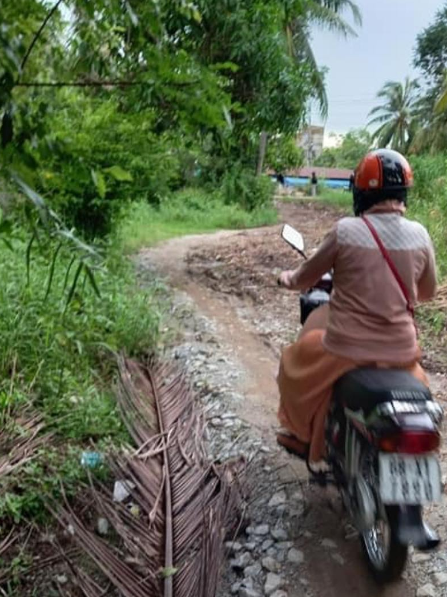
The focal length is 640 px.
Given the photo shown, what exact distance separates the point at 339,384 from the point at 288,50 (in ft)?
50.7

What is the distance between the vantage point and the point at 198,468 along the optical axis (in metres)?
3.30

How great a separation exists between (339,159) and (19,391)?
50.8 meters

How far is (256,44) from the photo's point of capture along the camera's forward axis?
9.19m

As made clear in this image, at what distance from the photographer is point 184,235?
14.2 meters

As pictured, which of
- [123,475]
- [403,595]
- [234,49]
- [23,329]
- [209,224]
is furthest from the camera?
[209,224]

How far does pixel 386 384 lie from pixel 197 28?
780cm

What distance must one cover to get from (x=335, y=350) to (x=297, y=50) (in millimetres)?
19984

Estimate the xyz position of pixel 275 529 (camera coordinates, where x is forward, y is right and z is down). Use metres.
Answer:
(3.10, 0.26, 1.15)

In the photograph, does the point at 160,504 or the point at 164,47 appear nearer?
the point at 164,47

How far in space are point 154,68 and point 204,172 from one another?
61.5 ft

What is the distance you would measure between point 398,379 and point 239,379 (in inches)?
105

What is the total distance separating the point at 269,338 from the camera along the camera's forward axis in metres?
6.32

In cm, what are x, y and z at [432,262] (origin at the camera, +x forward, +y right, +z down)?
(287, 94, -16)

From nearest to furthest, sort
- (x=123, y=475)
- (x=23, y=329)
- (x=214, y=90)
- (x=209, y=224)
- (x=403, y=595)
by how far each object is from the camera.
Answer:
(x=214, y=90) → (x=403, y=595) → (x=123, y=475) → (x=23, y=329) → (x=209, y=224)

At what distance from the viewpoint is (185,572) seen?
8.09ft

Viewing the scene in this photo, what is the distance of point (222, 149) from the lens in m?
3.13

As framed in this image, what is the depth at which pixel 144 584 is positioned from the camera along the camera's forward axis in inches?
94.9

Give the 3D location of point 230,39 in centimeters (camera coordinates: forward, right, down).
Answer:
(916, 10, -355)

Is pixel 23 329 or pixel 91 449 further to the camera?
pixel 23 329

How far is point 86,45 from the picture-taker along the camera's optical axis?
9.32 feet

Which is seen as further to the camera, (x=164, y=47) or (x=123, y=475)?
(x=123, y=475)

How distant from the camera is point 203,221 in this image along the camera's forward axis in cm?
1653
